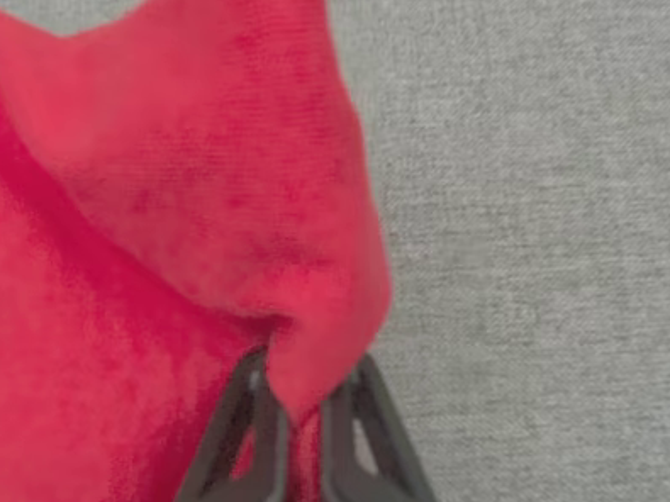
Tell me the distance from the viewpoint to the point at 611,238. About 6.7 inches
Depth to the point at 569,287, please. About 6.5 inches
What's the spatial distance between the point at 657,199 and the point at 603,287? About 0.9 inches
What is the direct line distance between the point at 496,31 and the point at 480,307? About 2.6 inches
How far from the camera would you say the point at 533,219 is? About 6.8 inches
